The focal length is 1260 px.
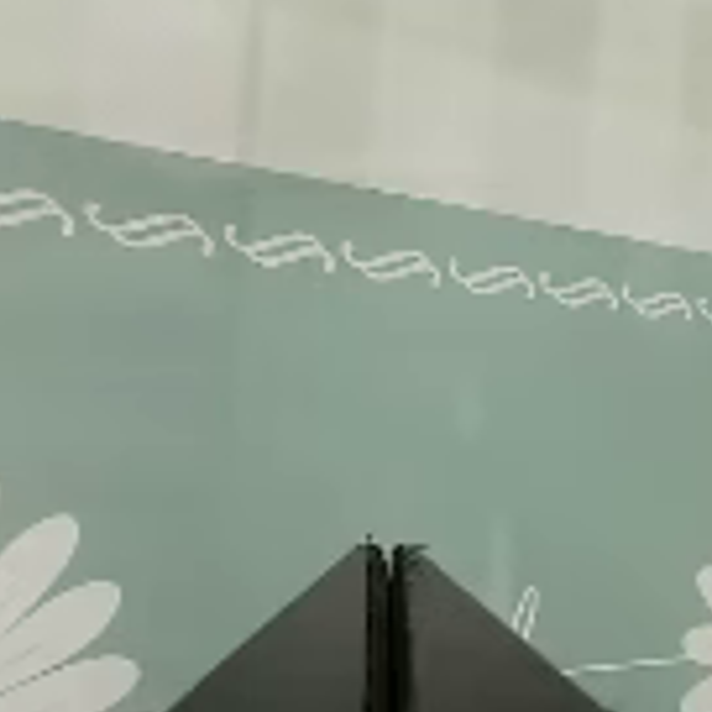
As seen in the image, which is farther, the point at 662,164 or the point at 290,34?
the point at 662,164

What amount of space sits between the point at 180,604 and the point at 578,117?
182 millimetres

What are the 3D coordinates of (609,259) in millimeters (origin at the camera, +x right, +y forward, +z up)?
(77, 380, 29)

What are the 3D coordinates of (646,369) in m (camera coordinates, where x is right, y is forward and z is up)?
(0.091, 0.392, -0.004)

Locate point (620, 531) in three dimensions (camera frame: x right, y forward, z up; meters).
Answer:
(0.082, 0.387, -0.055)

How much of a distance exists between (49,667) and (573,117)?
0.211 metres

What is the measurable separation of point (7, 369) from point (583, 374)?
17.5cm

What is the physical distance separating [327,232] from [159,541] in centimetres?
8.8

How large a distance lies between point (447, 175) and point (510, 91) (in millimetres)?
33

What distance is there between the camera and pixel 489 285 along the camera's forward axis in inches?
13.91

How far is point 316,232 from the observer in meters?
0.320

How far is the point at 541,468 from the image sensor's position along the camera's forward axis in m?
0.367

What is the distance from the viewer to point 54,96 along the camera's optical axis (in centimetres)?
28.0

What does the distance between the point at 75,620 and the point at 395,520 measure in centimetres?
9.1

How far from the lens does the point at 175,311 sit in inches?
11.72

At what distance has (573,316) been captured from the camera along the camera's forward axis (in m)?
0.373

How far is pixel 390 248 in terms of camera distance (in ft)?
1.094

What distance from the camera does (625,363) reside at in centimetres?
38.6

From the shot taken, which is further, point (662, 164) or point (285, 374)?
point (662, 164)

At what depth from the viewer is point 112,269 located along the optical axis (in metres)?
0.288

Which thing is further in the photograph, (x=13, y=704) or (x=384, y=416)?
(x=384, y=416)
